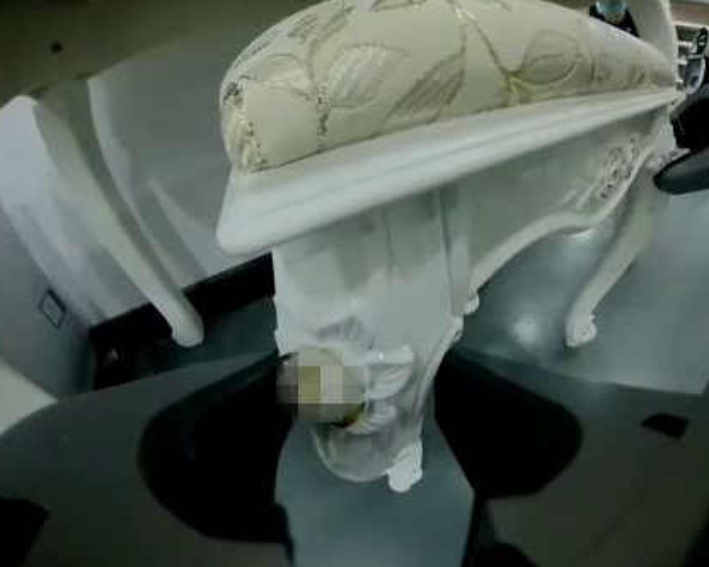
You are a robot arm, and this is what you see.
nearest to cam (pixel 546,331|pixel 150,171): pixel 150,171
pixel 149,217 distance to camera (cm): 41
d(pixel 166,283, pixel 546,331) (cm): 69
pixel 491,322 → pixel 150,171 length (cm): 68
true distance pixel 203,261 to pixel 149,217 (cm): 14
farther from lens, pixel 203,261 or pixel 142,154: pixel 203,261
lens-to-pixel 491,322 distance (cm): 45
